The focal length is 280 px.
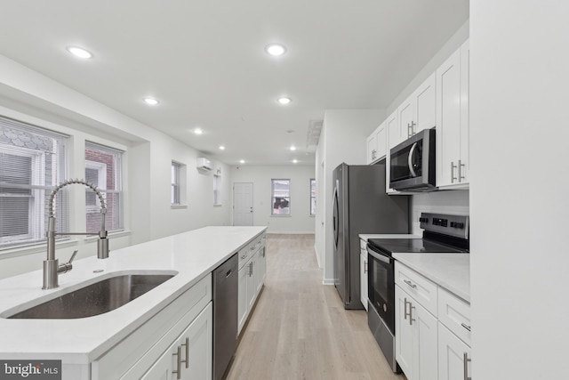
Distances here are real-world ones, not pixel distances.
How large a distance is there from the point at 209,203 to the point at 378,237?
6.61 metres

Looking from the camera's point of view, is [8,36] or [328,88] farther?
[328,88]

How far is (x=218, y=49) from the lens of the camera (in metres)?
2.55

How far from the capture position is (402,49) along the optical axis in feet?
8.34

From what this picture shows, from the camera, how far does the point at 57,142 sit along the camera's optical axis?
3812 mm

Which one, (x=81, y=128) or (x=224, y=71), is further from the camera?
(x=81, y=128)

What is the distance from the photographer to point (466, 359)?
117 centimetres

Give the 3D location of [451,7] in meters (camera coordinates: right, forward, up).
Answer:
(1.18, 1.98, 1.29)

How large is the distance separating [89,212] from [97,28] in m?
3.05

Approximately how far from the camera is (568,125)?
0.54m

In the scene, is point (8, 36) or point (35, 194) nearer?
point (8, 36)

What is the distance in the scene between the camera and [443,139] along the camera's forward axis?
6.22 feet

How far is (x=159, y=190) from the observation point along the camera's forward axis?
18.5 feet

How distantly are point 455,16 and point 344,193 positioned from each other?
1902mm

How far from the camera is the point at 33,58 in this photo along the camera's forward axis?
2.71 m

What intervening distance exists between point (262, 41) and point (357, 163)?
234 centimetres

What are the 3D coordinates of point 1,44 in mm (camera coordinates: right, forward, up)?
(-2510, 2480, 1284)

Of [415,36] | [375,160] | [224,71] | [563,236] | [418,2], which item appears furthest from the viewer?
[375,160]

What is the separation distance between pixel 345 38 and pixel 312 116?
7.32 feet

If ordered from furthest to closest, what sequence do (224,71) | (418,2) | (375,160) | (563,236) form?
(375,160) → (224,71) → (418,2) → (563,236)

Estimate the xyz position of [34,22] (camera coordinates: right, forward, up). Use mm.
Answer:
(-1942, 2172, 1297)

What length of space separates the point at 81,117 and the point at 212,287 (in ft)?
11.3

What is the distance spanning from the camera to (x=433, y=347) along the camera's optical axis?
1481 millimetres
